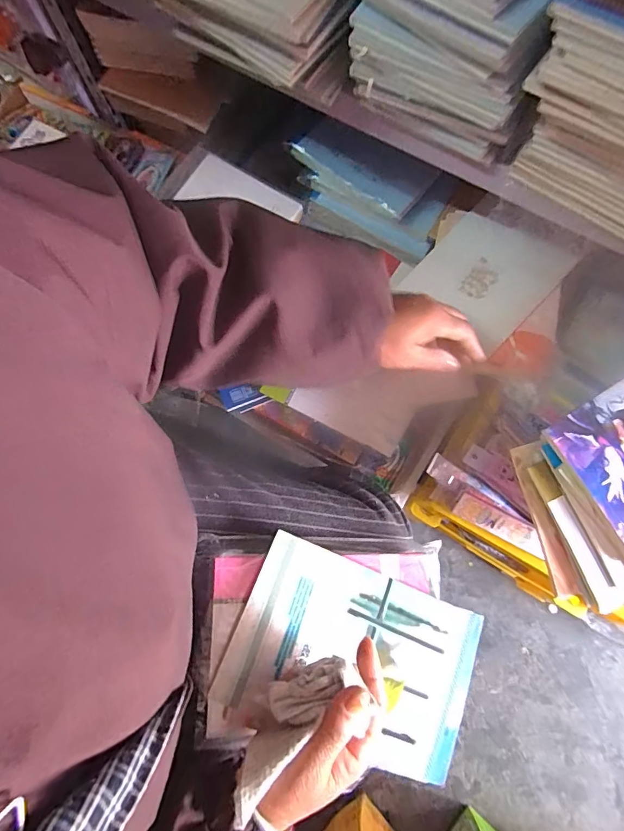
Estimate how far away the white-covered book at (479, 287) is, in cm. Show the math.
Opposite edges: (579, 256), (486, 352)
Physical span ≈ 15.8 cm
Span in the image = √((579 - 486)² + (352 - 256)²) = 134 px
Focal length ≈ 430 px
Depth = focal length × physical span / span in the image = 430 × 15.8 / 134 = 50.7 cm
